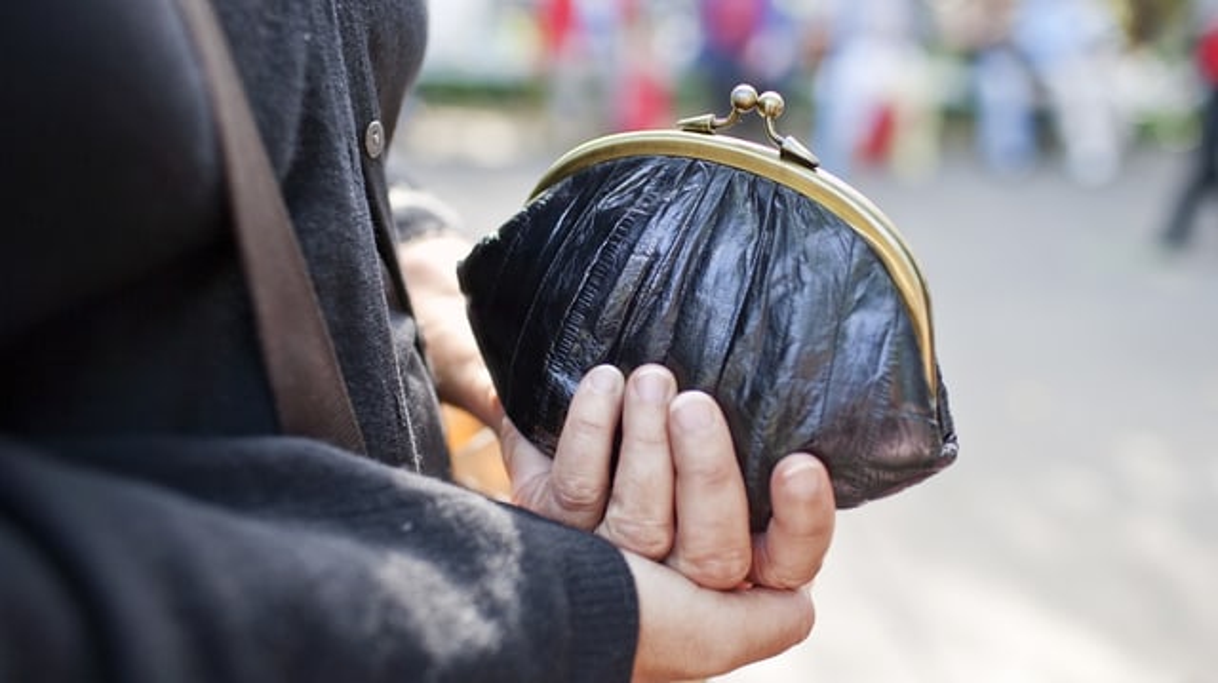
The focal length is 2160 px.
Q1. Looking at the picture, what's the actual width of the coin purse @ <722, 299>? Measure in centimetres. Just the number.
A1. 13.5

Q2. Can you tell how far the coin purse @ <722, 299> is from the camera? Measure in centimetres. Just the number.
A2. 62.3

